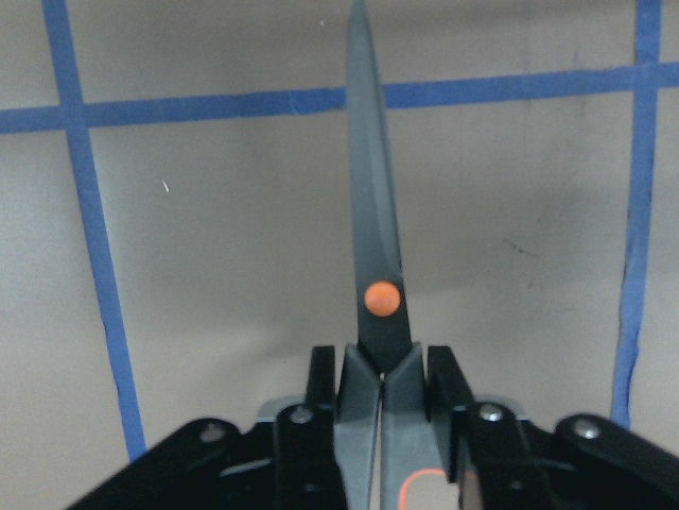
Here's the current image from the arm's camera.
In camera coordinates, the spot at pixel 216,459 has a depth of 10.0 centimetres.
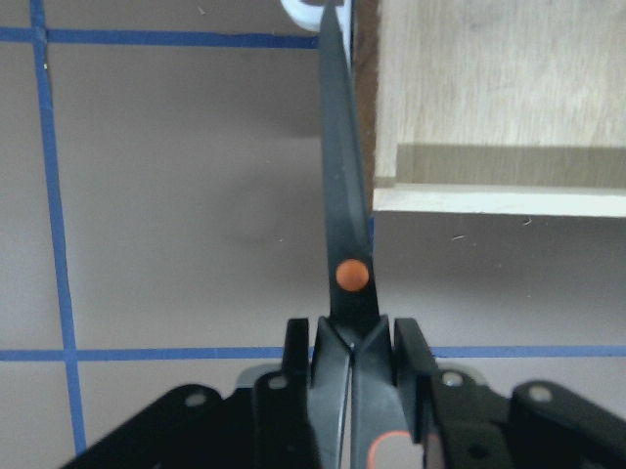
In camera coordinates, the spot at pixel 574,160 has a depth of 32.3 centimetres.
